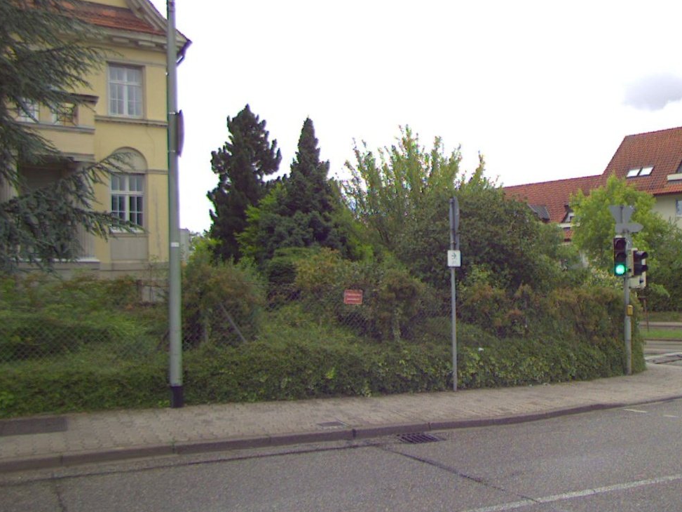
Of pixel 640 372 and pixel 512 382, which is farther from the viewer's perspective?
pixel 640 372

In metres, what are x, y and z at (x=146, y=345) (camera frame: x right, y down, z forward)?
(-2.68, 1.21, 10.10)

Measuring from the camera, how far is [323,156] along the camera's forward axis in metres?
21.6

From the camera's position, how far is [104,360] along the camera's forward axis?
32.6 feet

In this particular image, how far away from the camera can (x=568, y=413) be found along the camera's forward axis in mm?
9368

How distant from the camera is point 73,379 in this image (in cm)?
905

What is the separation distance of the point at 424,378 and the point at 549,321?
4703mm

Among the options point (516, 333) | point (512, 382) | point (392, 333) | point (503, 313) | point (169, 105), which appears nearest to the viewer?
point (169, 105)

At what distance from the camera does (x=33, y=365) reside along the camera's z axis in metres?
8.97

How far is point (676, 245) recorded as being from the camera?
41.1m

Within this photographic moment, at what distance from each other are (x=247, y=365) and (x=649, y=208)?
4248cm

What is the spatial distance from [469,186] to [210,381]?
10048 mm

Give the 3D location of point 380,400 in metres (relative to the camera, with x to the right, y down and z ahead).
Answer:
(0.56, 1.94, 9.58)

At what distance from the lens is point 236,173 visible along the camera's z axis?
23.5 m

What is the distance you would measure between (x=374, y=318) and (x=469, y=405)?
2.56 m

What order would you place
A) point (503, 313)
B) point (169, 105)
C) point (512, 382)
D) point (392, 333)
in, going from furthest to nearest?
1. point (503, 313)
2. point (512, 382)
3. point (392, 333)
4. point (169, 105)

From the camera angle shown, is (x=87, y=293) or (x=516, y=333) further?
(x=516, y=333)

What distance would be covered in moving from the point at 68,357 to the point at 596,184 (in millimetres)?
44789

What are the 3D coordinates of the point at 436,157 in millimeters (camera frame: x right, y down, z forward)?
(2645, -2611, 18931)

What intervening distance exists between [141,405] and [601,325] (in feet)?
30.8

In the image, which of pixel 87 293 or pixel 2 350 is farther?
pixel 87 293

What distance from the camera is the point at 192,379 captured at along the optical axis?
951 cm

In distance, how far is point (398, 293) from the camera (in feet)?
35.7
